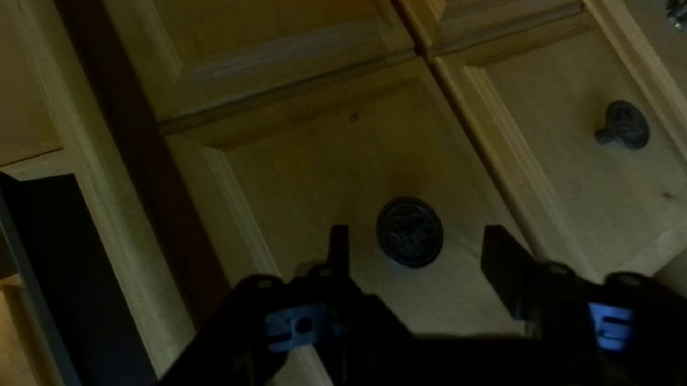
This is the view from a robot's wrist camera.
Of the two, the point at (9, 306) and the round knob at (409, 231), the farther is the point at (9, 306).
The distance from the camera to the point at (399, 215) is 16.5 centimeters.
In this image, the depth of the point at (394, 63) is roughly 21.1 centimeters.
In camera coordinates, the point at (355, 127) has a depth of 18.9 centimeters.
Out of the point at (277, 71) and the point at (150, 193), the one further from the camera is the point at (277, 71).
